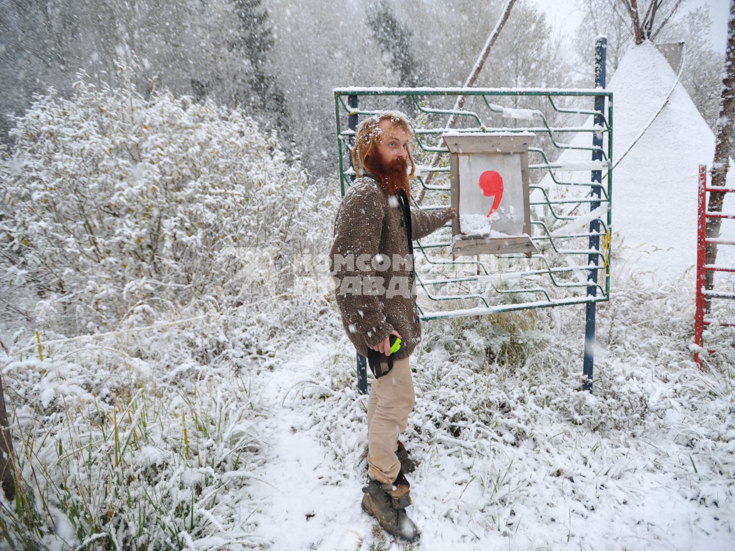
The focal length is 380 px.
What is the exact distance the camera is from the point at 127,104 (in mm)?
5022

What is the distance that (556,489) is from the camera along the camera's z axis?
214cm

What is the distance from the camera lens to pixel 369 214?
169cm

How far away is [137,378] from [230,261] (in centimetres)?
204

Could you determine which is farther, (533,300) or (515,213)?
(533,300)

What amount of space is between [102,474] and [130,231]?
289 cm

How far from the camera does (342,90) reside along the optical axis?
2.23m

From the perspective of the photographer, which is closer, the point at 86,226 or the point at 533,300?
the point at 533,300

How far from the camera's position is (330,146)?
58.0 feet

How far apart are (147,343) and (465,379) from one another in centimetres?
288

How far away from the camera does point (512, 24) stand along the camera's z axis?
54.3 feet

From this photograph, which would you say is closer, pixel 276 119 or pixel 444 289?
pixel 444 289

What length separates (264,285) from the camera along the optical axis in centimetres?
465

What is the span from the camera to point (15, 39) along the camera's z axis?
45.7ft

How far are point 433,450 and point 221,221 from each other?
3.79 m

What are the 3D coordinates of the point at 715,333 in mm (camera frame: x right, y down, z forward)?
(3212, 536, 3352)

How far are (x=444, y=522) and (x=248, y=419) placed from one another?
5.01 feet

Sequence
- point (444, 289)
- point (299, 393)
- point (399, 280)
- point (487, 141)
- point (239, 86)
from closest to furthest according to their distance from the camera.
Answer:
point (399, 280)
point (487, 141)
point (299, 393)
point (444, 289)
point (239, 86)

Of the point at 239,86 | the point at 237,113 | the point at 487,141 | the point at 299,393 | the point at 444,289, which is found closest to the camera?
the point at 487,141

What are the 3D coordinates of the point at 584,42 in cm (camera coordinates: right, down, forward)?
(1003, -1079, 1706)

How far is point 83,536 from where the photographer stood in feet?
5.72

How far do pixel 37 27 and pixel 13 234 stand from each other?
1539 cm

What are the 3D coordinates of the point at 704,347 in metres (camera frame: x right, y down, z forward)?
(3.11, 0.66, 3.35)
